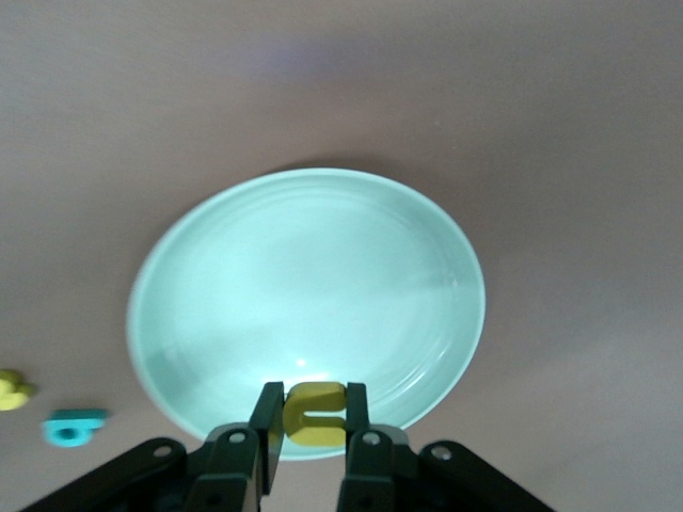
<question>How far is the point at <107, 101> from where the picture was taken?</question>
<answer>18.7 centimetres</answer>
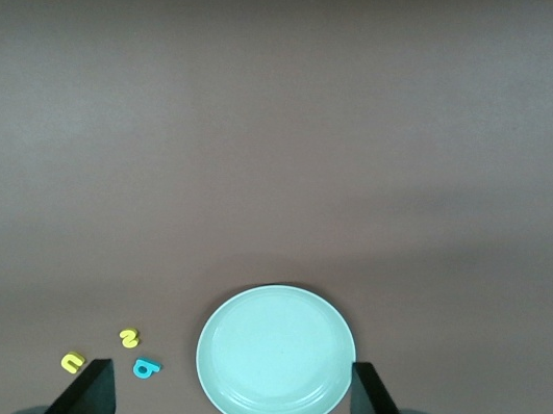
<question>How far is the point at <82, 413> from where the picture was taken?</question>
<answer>11.8 centimetres</answer>
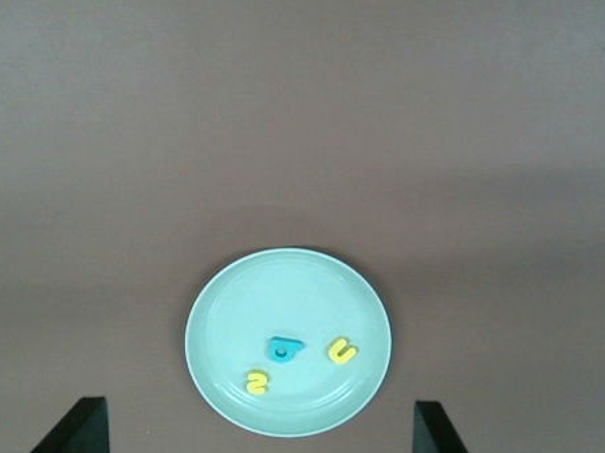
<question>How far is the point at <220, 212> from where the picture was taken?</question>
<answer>49.2 centimetres</answer>
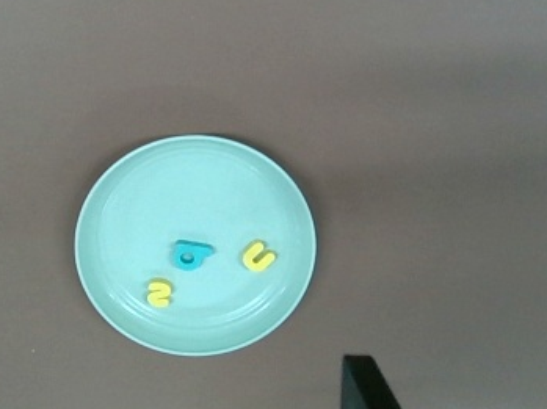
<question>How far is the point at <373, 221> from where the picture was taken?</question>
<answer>53.5 centimetres</answer>
